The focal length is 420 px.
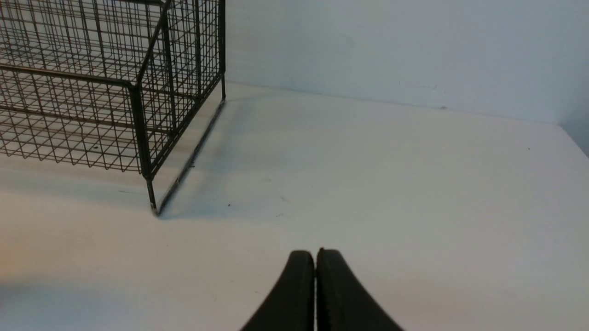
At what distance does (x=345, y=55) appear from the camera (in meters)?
0.555

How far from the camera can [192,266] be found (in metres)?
0.315

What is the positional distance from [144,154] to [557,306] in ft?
1.086

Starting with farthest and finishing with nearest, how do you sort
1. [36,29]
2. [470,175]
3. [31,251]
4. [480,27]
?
[36,29] > [480,27] > [470,175] > [31,251]

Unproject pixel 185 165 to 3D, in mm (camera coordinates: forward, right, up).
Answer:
(420, -119, 8)

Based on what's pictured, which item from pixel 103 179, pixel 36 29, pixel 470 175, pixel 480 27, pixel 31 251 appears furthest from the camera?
pixel 36 29

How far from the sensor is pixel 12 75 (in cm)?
55.0

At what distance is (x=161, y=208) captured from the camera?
364 mm

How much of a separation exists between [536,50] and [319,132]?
0.291 metres

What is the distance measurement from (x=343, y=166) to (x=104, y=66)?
356 mm

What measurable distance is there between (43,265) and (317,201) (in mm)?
224

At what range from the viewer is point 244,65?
57.8 centimetres

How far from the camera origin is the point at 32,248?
1.032ft

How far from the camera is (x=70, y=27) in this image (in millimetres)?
573

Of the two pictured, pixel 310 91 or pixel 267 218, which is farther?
pixel 310 91

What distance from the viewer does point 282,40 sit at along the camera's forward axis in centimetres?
55.1

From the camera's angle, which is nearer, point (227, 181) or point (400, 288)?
point (400, 288)

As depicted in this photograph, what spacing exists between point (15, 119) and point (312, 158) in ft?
1.083

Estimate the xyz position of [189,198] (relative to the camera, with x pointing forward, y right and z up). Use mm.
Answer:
(380, -103, -23)

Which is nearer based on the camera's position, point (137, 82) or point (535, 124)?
point (137, 82)

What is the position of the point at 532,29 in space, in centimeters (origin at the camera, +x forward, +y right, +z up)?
(51.0, 27.8, 17.5)

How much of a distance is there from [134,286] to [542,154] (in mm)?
469

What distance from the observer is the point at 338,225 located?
36.8 cm
